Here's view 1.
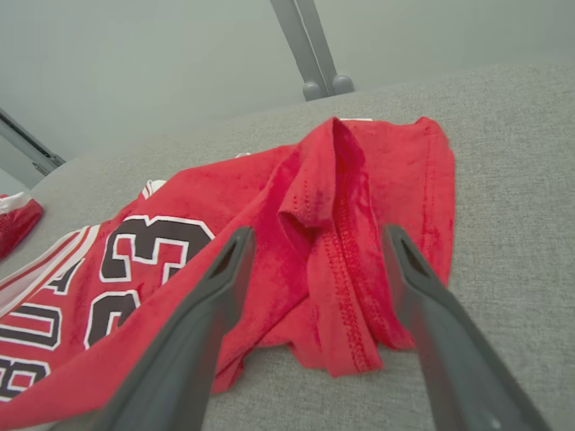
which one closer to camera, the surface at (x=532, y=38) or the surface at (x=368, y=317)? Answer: The surface at (x=368, y=317)
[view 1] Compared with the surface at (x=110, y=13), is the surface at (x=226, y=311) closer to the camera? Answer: Yes
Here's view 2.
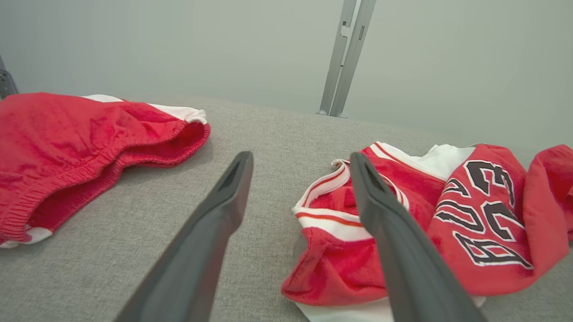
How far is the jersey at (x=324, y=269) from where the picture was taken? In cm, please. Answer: About 15.3 centimeters
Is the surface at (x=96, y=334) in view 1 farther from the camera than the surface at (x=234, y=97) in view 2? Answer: No
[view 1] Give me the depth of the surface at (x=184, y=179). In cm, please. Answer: About 20.9 centimeters
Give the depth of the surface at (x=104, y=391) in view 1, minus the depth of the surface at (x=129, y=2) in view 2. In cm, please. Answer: -43.4 centimeters
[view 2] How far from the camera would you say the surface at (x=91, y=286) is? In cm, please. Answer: About 17.0 centimeters
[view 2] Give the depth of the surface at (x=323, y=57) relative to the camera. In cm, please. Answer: About 66.9 centimeters
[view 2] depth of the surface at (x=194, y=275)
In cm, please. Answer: About 6.3 centimeters
